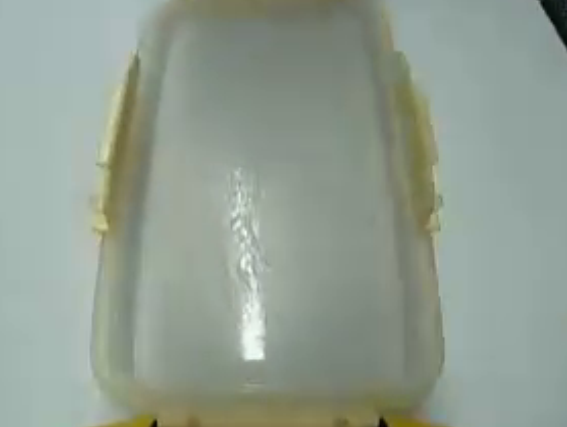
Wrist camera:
The depth of the point at (221, 264) is 6 in.
Seen from the camera, of the point at (66, 97) and the point at (243, 346) the further one is the point at (66, 97).
From the lens, the point at (311, 260) is about 6 in away.
In this image, the depth of the point at (41, 262) is roughly 6 in.
The camera is separated from the point at (498, 331) by 5 in.
Relative to the camera, the point at (523, 383) sits at a depth of 5 in.
